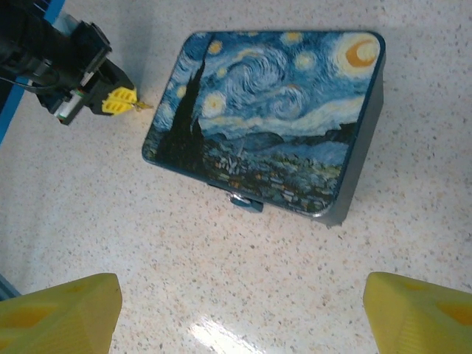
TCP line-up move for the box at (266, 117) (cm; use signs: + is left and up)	[-1.9, 2.1]
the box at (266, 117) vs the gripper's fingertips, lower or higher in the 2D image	higher
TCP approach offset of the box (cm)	13.7
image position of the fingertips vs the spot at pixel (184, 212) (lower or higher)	lower
